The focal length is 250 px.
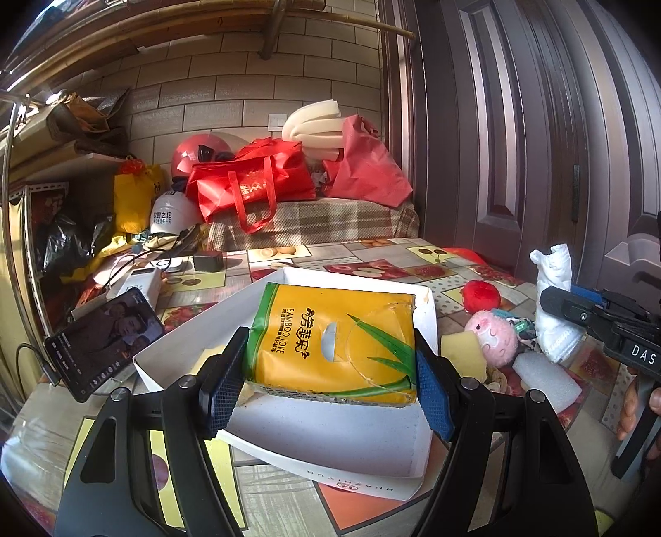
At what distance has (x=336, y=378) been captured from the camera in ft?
0.29

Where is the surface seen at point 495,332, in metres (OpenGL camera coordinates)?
(0.185, -0.068, -0.229)

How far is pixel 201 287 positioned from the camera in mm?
449

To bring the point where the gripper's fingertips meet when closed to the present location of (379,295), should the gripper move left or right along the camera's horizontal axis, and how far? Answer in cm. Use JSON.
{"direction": "right", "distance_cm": 2.3}

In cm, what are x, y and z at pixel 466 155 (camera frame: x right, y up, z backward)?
(56.8, 47.1, -84.7)

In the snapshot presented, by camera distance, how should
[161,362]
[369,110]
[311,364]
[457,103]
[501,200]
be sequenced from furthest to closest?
1. [369,110]
2. [457,103]
3. [501,200]
4. [161,362]
5. [311,364]

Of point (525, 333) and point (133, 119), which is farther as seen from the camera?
point (133, 119)

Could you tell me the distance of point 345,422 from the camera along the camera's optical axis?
18.3cm

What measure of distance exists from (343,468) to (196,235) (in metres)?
0.83

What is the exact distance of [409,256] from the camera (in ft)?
2.09

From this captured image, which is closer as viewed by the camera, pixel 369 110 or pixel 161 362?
pixel 161 362

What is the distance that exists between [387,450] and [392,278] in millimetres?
382

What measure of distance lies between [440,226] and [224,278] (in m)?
0.83

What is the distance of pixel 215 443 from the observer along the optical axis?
15.2 cm

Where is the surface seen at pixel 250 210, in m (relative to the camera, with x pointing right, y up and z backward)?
(-0.236, 0.185, -0.749)

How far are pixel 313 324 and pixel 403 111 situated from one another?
1.10 metres

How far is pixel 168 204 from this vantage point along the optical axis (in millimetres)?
753

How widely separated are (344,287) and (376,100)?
114.0 centimetres

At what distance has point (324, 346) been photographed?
9.6 cm

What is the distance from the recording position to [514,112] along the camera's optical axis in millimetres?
565

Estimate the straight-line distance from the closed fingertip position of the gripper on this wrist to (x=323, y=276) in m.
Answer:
0.29

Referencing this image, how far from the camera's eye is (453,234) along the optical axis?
3.230ft

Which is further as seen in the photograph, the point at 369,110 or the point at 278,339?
the point at 369,110

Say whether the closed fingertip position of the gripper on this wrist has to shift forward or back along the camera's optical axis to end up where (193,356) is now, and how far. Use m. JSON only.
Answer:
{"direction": "forward", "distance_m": 0.121}

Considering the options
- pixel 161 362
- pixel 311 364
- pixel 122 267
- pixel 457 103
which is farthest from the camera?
pixel 457 103

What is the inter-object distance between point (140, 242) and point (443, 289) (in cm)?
95.0

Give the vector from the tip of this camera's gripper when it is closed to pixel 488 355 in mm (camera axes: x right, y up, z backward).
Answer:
(174, -56, -93)
